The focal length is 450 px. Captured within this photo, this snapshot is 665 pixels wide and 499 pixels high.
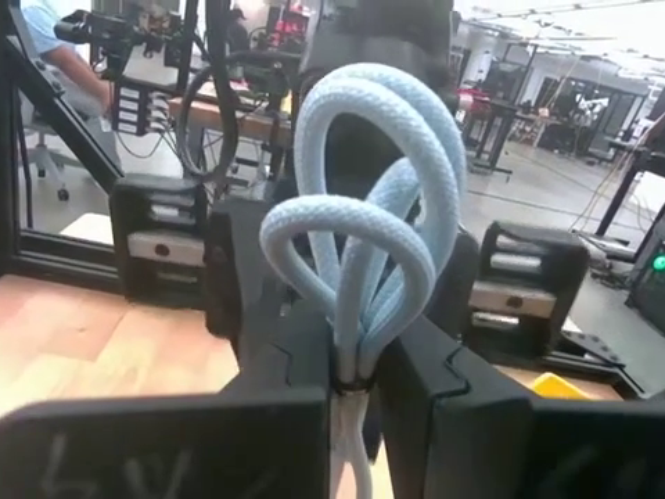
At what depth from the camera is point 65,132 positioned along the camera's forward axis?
405mm

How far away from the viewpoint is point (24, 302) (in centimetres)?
42.2

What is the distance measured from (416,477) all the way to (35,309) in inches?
18.22

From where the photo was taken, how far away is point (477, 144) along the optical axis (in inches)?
197.03

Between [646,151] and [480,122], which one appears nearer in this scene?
[646,151]

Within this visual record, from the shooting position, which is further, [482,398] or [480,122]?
[480,122]

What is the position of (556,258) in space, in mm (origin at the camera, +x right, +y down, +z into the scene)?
(89, 4, 184)

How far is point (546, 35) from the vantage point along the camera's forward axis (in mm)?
4534

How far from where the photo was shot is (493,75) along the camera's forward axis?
4.758 m

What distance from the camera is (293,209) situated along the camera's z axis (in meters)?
0.069

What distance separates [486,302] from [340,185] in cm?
8.7

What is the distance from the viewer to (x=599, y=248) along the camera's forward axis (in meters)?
3.790

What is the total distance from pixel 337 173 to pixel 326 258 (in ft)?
0.264

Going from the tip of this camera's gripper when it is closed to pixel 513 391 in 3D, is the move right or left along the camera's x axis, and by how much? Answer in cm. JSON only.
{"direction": "right", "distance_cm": 2.0}

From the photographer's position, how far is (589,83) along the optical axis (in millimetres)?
4591

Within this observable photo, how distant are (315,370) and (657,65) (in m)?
5.587

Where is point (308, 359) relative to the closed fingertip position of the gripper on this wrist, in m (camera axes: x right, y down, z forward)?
(-0.009, 0.000, -0.037)

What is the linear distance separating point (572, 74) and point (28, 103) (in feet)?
17.181

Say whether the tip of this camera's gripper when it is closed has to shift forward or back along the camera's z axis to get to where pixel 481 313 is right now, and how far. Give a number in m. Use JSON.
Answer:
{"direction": "forward", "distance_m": 0.095}

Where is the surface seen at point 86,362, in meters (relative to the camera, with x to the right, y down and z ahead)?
(-0.211, 0.097, 0.376)

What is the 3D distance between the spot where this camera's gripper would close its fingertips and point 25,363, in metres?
0.366

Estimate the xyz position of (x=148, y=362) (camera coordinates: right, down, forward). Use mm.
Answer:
(-164, 101, 395)

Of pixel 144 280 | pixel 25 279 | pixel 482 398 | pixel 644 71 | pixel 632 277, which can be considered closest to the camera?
pixel 482 398

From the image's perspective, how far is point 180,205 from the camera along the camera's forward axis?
0.633 feet

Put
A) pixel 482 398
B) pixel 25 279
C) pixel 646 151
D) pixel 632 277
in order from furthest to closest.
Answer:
pixel 646 151 → pixel 632 277 → pixel 25 279 → pixel 482 398

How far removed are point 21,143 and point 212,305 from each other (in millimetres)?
372

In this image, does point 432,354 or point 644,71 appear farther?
point 644,71
